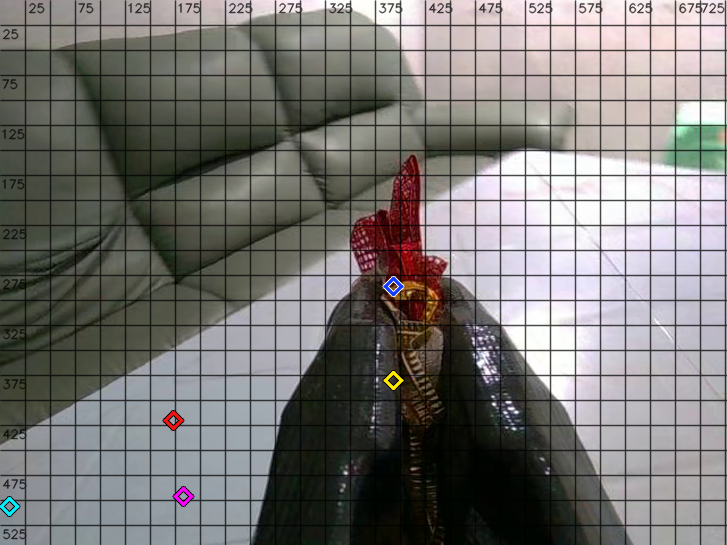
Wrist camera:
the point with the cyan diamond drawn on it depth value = 9 in.
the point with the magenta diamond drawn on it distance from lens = 9 in.
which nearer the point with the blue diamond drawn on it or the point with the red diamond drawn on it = The point with the blue diamond drawn on it.
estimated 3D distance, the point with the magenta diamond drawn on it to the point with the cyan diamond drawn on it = 4 in.
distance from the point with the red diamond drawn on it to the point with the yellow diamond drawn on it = 10 in.
